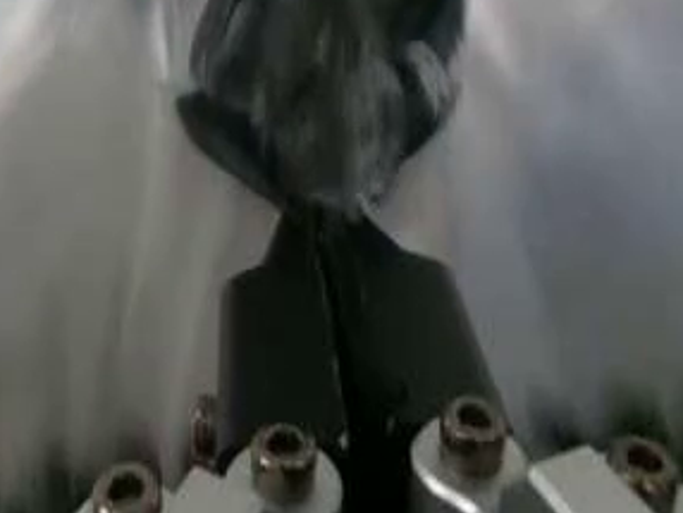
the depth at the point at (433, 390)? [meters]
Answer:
~0.103 meters
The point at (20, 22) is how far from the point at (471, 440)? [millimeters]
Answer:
~178 millimeters
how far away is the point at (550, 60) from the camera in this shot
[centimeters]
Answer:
~16.7 centimeters
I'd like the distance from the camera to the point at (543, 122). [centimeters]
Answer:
~16.7 centimeters
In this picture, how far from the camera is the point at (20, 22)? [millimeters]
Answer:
~216 millimeters
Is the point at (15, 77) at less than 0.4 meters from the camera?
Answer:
Yes
